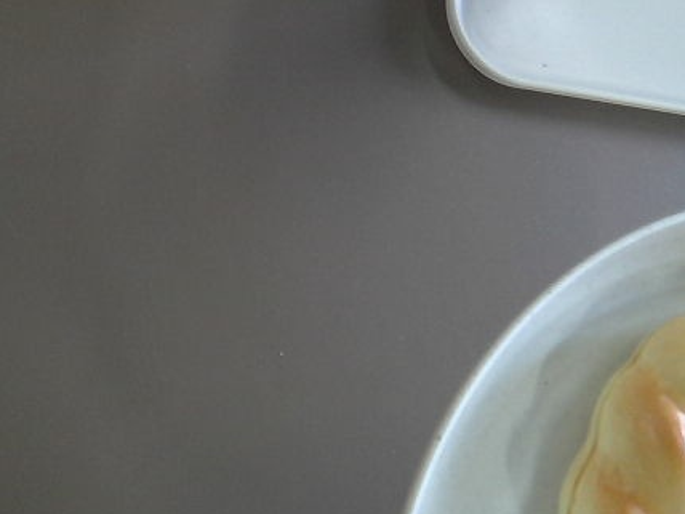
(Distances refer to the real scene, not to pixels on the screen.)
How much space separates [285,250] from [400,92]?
3.19 inches

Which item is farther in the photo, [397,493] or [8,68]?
[397,493]

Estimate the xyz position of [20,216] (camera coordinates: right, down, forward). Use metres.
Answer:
(-0.117, -0.014, 0.268)

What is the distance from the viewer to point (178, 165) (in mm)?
283

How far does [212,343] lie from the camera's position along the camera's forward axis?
0.926ft

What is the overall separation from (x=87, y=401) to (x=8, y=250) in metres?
0.061

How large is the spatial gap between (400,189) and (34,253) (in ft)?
0.468

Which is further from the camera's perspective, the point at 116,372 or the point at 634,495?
the point at 116,372

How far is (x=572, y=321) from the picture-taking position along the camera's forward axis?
177 mm

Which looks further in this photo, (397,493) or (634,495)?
(397,493)

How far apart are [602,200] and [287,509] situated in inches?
7.34

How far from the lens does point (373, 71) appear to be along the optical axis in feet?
0.997

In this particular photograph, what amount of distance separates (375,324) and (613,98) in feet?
0.467

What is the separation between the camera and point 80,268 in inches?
10.72

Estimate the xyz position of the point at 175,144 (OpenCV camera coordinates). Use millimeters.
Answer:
(-64, -43, 283)

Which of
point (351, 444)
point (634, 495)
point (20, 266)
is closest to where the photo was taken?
point (634, 495)

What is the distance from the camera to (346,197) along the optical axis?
298 millimetres

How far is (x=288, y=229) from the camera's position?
29.2 centimetres

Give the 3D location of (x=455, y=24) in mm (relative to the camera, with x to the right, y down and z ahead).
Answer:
(46, -94, 305)

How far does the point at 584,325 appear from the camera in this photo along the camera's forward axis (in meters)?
0.178

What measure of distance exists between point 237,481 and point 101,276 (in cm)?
9.3

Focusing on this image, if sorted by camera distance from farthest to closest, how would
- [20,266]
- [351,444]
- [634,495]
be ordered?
[351,444] → [20,266] → [634,495]

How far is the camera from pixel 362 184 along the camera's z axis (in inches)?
11.83
